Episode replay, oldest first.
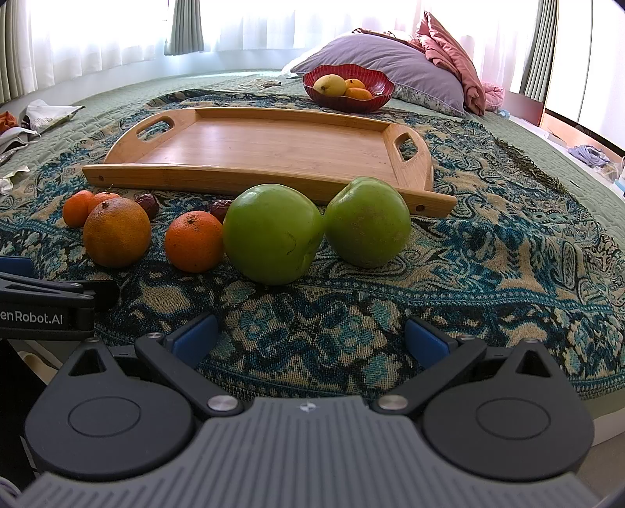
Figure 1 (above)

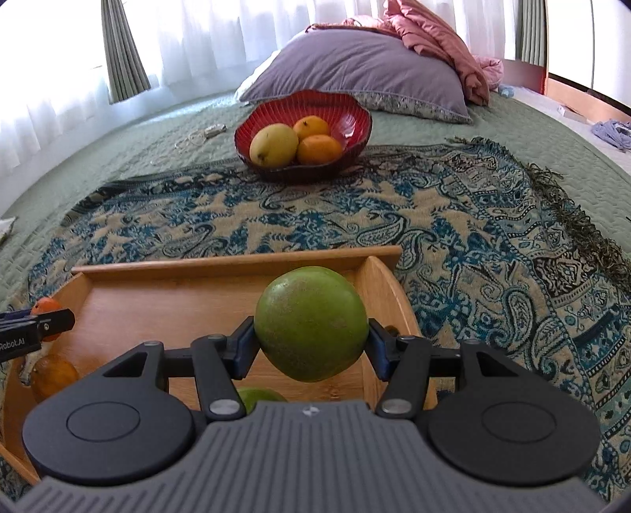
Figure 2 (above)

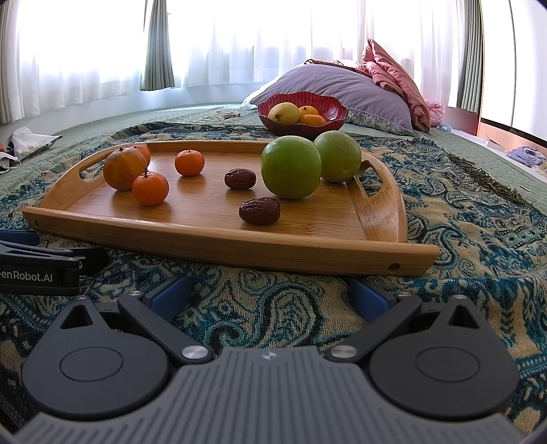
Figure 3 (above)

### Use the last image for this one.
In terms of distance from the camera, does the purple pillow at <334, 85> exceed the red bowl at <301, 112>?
yep

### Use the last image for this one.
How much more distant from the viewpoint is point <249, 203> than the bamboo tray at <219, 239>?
Roughly 4.3 cm.

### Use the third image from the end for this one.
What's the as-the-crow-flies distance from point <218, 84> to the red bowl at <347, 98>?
I get 62.3 cm.

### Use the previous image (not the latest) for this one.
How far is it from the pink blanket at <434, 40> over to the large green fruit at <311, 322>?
Roughly 93.1 cm in a straight line.

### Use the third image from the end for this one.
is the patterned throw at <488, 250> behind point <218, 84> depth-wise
nope

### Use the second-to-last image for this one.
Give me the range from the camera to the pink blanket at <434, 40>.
I'd estimate 65.5 cm.

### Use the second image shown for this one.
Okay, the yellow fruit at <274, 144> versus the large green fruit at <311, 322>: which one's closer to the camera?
I'd say the large green fruit.

